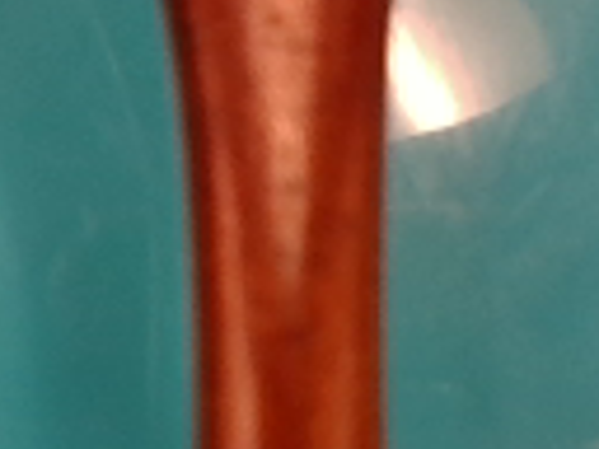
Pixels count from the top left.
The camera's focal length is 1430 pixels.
[INFO] sensor-to-surface at [521, 339] distance: 10.5 centimeters
[INFO] the surface at [517, 315] depth value: 10.5 centimeters
[INFO] the surface at [156, 264] z distance from camera: 10.0 centimeters
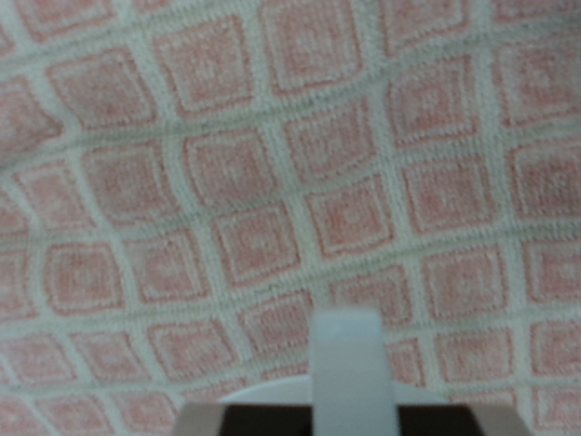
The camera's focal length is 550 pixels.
[INFO] sensor-to-surface at [80, 82] distance: 11.3 centimeters
[INFO] the surface at [494, 309] depth value: 13.3 centimeters
[INFO] the surface at [40, 211] z distance from camera: 13.0 centimeters
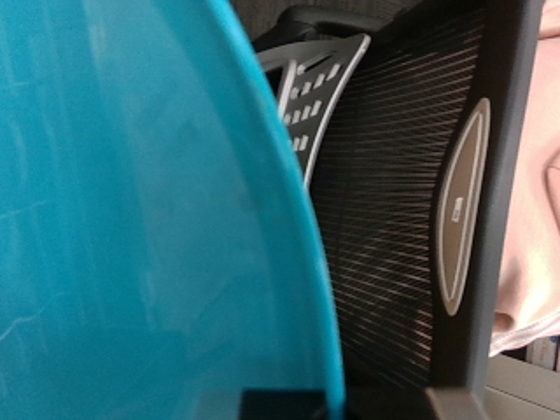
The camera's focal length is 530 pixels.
[INFO] sensor-to-surface at [415, 258] distance: 53.4 centimeters
[INFO] the surface at [427, 93] depth value: 54.5 centimeters
[INFO] the surface at [529, 18] z distance from camera: 42.1 centimeters
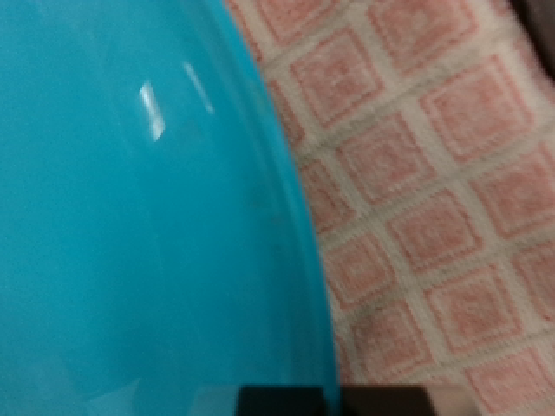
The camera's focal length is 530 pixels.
[INFO] sensor-to-surface at [359, 338] distance: 13.8 centimeters
[INFO] the surface at [503, 104] depth value: 11.4 centimeters
[INFO] the surface at [368, 39] z distance from camera: 12.1 centimeters
